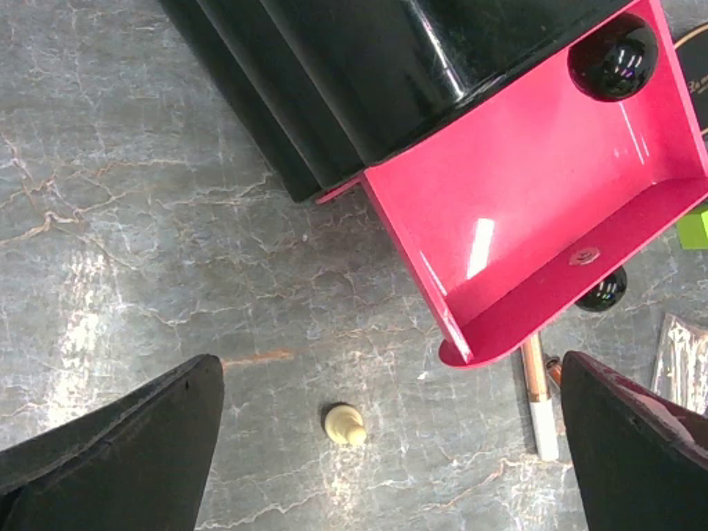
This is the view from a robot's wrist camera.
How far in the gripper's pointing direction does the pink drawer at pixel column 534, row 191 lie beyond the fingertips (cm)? 14 centimeters
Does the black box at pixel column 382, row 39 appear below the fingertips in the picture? No
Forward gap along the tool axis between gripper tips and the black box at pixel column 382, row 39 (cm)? 7 centimeters
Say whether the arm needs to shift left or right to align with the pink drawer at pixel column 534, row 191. Right
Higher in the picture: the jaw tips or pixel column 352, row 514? The jaw tips
